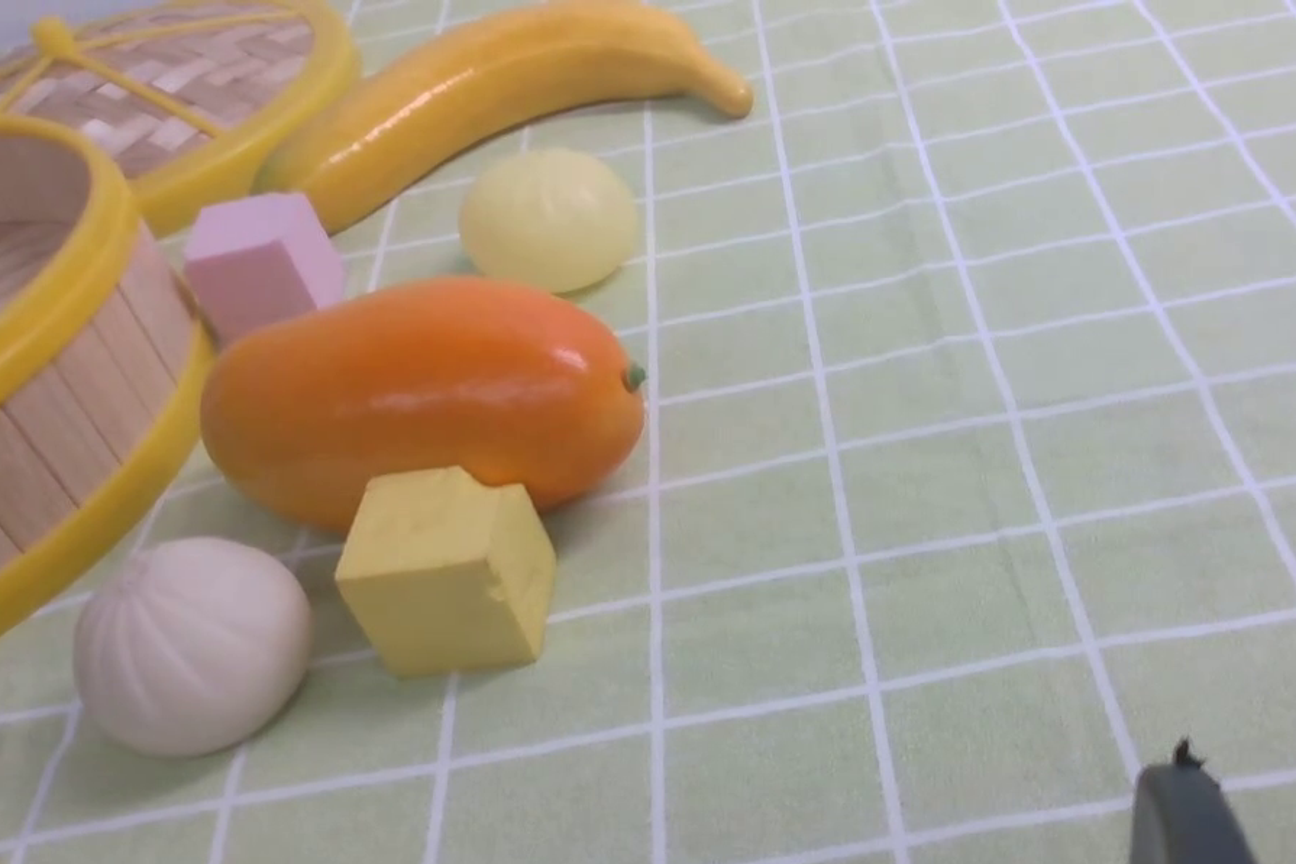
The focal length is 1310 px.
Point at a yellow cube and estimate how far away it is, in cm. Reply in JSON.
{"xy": [449, 552], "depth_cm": 30.0}
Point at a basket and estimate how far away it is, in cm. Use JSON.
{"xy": [31, 335], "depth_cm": 34.8}
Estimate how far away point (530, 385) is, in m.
0.325
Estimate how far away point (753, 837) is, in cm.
27.3
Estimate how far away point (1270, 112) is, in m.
0.432
